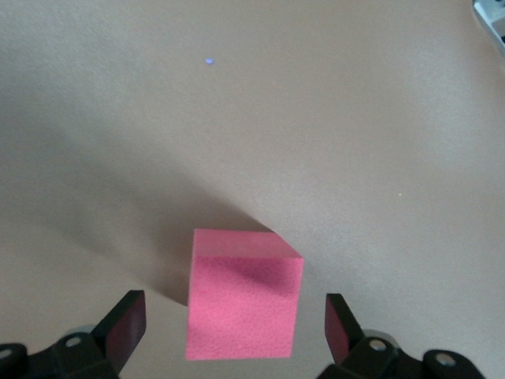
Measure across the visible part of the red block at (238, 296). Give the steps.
Physical size: about 5.8 cm
Endpoints: (188, 294), (298, 299)
Apparent size = sqrt((298 - 188)^2 + (299 - 294)^2) = 110 px
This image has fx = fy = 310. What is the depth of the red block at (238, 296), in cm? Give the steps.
Depth = focal length * physical size / apparent size = 310 * 5.8 / 110 = 16.3 cm
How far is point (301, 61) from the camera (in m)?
0.21
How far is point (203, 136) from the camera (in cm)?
20.7
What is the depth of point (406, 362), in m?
0.10
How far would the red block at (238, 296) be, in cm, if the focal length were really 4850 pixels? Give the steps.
Depth = focal length * physical size / apparent size = 4850 * 5.8 / 110 = 255.7 cm
